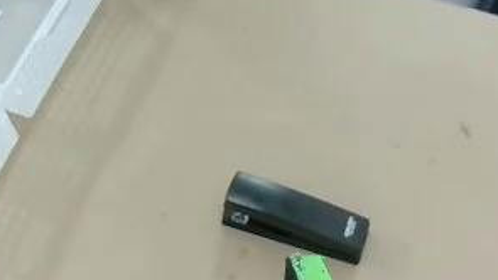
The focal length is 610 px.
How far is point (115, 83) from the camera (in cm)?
60.1
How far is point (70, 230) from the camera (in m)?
0.53
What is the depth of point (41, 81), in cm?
59.4
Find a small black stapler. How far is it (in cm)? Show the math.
Position in the image: (262, 206)
Endpoints: (227, 196), (365, 240)
Size in pixels = sqrt((365 - 227)^2 + (240 - 196)^2) = 145 px
Actual size: about 11.1 cm
Distance = focal length * actual size / size in pixels = 610 * 11.1 / 145 = 46.7 cm
